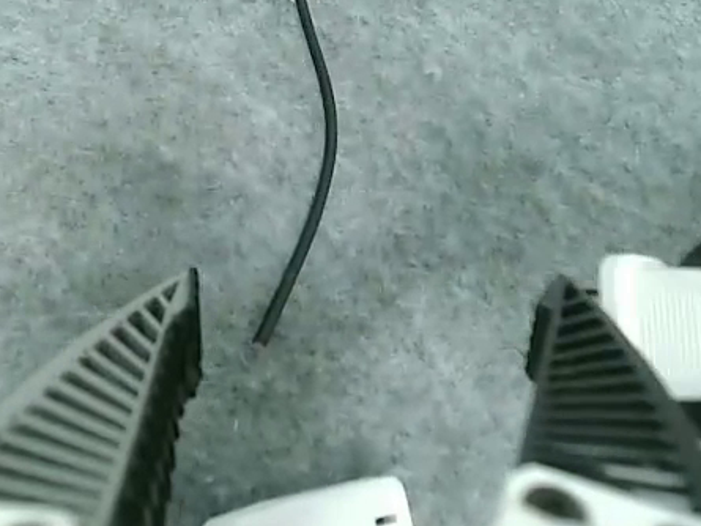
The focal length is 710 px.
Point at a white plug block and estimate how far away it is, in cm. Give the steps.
Position in the image: (366, 512)
Edges: (237, 511), (408, 511)
Size in the image = 408 - 237 = 171 px
True size: about 4.1 cm
Distance from the camera = focal length * true size / size in the image = 710 * 4.1 / 171 = 17.0 cm
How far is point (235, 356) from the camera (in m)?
0.192
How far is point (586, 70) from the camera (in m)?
0.310
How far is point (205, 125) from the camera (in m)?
0.220
